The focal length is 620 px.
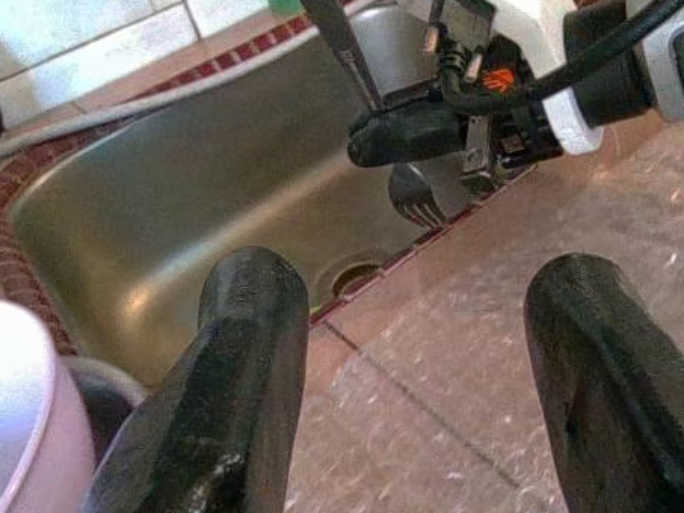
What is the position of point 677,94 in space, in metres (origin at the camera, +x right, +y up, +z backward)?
(0.112, 0.054, -0.196)

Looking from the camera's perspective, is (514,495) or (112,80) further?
(112,80)

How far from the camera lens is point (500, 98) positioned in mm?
172

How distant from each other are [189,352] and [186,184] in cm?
47.9

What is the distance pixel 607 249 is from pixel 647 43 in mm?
79

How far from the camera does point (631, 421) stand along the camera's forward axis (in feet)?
0.208

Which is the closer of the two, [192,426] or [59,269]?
[192,426]

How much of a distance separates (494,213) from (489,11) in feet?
0.300

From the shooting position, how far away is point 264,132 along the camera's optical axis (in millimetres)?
559

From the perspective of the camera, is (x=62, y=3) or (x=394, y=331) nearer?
(x=394, y=331)

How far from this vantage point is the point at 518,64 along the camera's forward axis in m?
0.225

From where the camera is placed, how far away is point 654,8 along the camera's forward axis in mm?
155

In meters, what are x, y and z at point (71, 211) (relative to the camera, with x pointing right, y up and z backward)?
(-0.205, 0.034, -0.469)

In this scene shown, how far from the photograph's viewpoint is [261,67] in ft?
1.744

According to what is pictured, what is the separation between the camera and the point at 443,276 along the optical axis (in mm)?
247

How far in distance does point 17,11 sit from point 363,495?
0.496 meters

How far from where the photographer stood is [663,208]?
0.794ft

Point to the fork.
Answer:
(325, 15)
